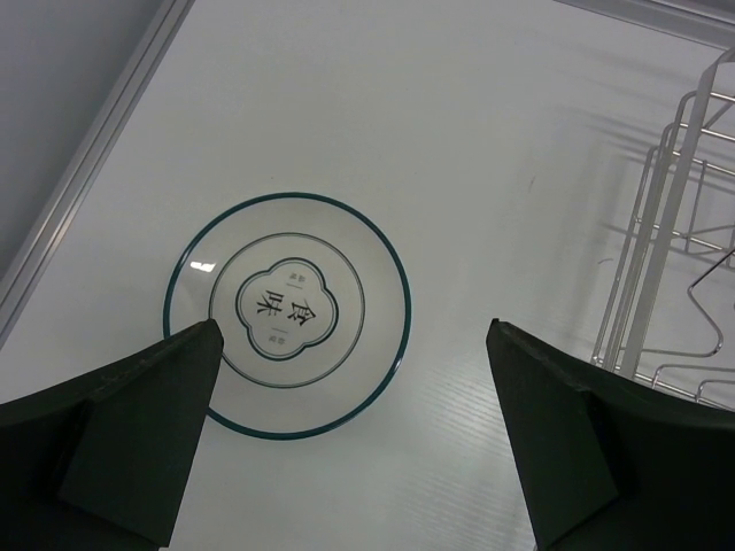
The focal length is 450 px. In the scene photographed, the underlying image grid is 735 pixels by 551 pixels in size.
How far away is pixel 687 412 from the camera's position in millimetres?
71

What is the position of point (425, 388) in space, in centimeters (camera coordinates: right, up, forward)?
(3.9, -8.2, 33.0)

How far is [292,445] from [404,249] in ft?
0.553

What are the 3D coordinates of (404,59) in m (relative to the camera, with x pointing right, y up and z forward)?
(0.029, 0.194, 0.399)

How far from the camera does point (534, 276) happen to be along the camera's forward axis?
1.142ft

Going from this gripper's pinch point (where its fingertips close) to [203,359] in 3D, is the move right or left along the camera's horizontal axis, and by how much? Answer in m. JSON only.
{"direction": "left", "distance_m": 0.045}

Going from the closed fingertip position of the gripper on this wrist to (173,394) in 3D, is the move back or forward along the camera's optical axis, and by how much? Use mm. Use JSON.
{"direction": "back", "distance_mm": 33}

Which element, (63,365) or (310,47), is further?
(310,47)

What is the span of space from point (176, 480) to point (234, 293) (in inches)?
9.43

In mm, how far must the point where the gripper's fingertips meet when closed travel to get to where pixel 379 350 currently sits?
188

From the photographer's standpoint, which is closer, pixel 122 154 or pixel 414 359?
pixel 414 359

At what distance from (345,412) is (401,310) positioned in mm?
85

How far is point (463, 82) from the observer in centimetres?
39.2

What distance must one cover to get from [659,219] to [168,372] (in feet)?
1.243

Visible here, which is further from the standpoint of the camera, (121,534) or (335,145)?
(335,145)

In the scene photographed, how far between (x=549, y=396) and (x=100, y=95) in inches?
17.88

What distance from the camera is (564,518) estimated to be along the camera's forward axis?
0.308 feet

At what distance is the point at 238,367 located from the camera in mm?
333

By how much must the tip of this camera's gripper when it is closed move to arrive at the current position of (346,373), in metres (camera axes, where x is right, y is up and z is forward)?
(-0.012, -0.053, 0.181)

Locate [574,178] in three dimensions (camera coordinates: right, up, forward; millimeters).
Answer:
(166, 80, 367)

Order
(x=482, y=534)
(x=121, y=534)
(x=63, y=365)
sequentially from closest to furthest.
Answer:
(x=121, y=534) < (x=482, y=534) < (x=63, y=365)

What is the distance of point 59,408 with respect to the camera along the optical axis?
7.8 centimetres

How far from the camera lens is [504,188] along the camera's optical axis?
1.202 feet

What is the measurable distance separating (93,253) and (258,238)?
0.450 feet

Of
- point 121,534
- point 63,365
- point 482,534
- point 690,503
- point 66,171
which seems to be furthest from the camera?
point 66,171

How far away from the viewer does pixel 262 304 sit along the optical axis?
0.344 m

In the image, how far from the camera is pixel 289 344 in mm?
337
